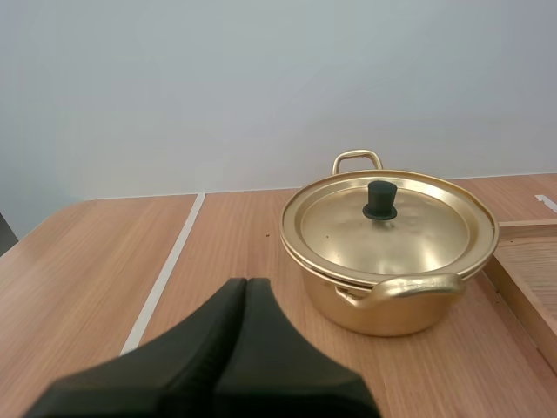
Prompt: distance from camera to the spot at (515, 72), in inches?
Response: 16.0 inches.

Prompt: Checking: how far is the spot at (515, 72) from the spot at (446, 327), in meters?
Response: 0.331 meters.

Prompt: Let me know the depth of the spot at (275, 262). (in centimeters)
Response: 35.3 centimeters.

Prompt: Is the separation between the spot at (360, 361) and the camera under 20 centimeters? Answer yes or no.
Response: No.

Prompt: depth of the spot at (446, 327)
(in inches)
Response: 10.5 inches.

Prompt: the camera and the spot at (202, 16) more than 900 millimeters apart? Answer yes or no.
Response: No.

